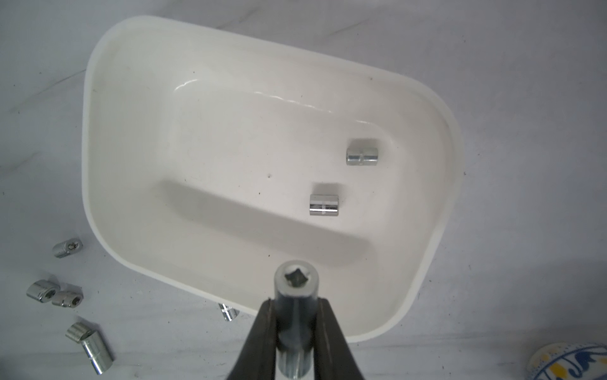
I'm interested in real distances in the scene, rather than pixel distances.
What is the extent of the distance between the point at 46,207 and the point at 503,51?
0.472m

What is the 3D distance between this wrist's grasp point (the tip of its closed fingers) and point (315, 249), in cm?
11.3

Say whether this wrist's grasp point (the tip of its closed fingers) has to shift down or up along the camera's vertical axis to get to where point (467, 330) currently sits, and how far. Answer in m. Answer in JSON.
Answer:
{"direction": "down", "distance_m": 0.074}

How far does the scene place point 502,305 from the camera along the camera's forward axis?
0.193 metres

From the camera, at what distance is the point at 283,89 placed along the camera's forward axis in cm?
18.3

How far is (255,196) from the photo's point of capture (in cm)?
20.5

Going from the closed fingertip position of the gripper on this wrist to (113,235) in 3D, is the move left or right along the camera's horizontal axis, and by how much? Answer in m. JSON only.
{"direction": "left", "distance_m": 0.147}

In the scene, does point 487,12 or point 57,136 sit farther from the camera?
point 57,136

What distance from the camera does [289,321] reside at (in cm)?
7.5

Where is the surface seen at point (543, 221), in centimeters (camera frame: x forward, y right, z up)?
(17.6, 20.5, -2.4)

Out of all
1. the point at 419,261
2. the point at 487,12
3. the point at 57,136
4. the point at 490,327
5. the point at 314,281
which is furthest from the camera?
the point at 57,136

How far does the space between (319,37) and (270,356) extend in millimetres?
200

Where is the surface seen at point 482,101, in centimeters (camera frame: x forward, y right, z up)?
(16.7, 14.7, 6.5)

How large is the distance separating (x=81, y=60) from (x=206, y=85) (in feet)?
0.443

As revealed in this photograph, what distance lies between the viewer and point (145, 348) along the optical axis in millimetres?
266

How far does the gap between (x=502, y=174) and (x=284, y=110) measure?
0.188 meters

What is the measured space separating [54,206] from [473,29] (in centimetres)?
44.5

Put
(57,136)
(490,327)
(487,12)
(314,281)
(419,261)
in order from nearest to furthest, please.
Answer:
(314,281) < (419,261) < (487,12) < (490,327) < (57,136)

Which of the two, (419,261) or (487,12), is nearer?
(419,261)

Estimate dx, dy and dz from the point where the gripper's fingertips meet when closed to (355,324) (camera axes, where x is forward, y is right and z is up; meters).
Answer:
(0.057, 0.042, -0.039)

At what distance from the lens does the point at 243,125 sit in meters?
0.195

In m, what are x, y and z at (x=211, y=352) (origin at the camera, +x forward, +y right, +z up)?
(0.252, -0.101, -0.180)

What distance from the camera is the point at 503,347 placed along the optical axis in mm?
200

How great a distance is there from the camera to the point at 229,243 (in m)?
0.220

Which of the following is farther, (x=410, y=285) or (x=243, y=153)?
(x=243, y=153)

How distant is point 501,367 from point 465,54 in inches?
10.52

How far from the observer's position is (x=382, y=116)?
0.574ft
